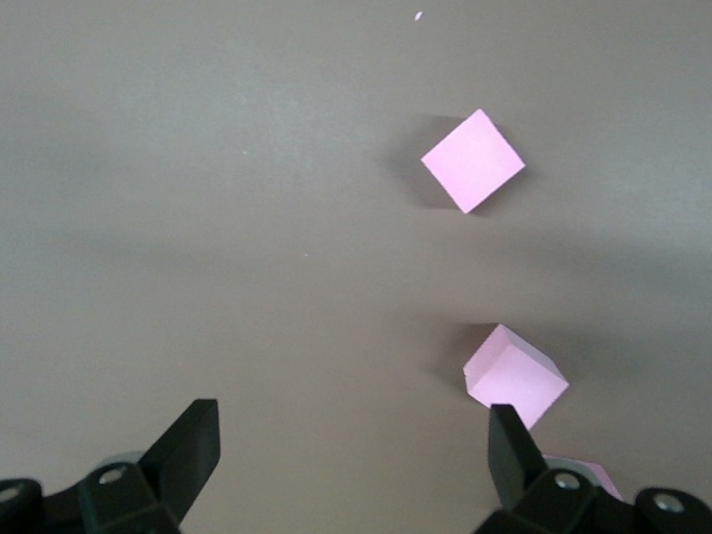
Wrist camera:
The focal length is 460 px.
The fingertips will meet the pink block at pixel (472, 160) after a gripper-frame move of 8.2 cm to the right, 11.9 cm up and 22.0 cm forward.
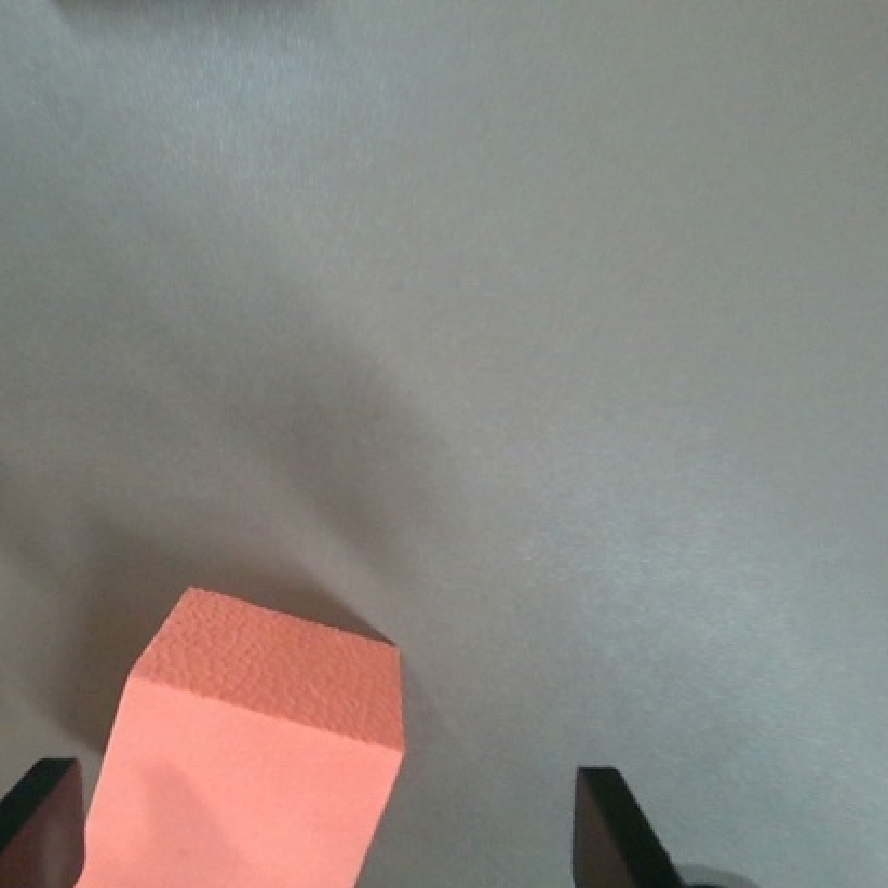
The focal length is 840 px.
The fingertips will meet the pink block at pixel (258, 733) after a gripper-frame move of 1.5 cm to the left, 1.2 cm up and 1.0 cm forward.
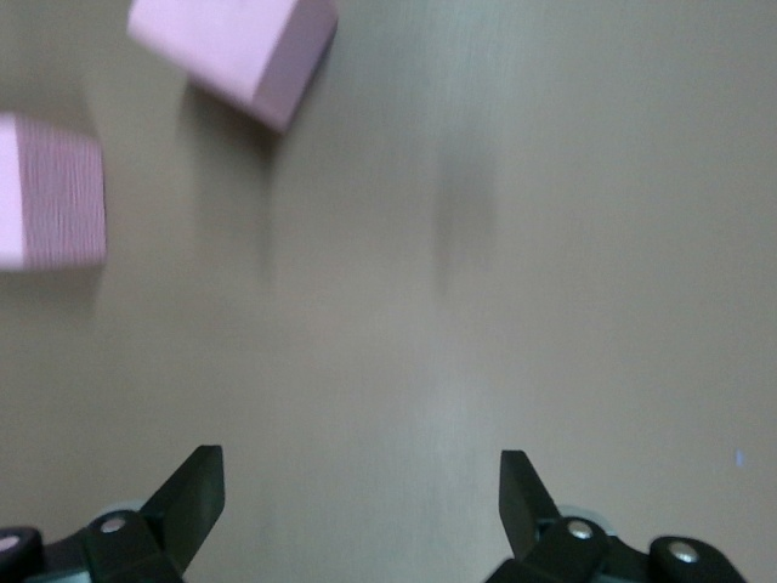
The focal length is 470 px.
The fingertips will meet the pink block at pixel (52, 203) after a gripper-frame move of 15.2 cm to the left, 10.1 cm up and 6.7 cm forward.
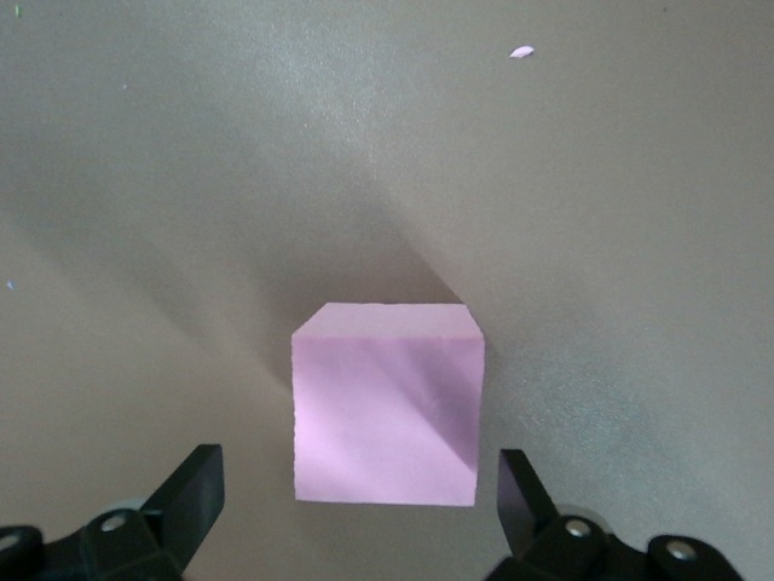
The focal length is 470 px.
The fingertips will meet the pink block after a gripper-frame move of 1.0 cm to the right, 3.7 cm up and 0.9 cm back.
